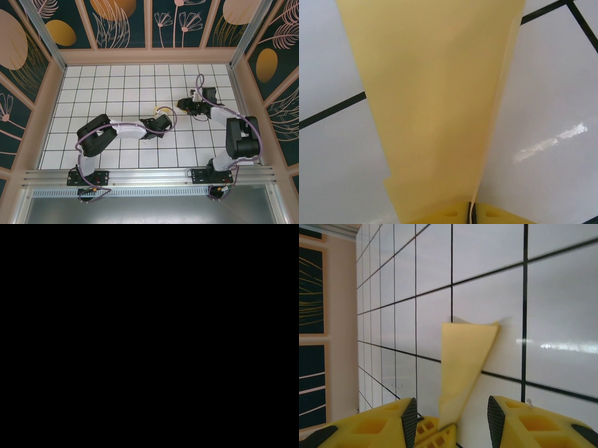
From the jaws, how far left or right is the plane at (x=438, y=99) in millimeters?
17 millimetres to the left
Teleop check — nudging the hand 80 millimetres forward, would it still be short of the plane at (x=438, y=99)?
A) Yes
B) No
B)
